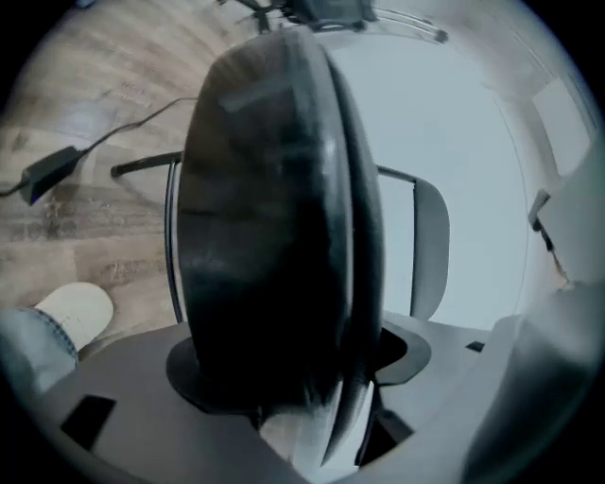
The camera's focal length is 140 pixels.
The camera sees pixel x=387, y=228 at a depth of 764 mm.
Pixel x=406, y=220 has a depth from the camera of 727 mm.
Along the camera's viewing axis, pixel x=395, y=235 is 755 mm out.
The distance from pixel x=406, y=220 to pixel x=388, y=164 is 350 mm.
Measured in 3D, the distance from pixel x=395, y=235 to pixel x=414, y=130 is 706 mm.
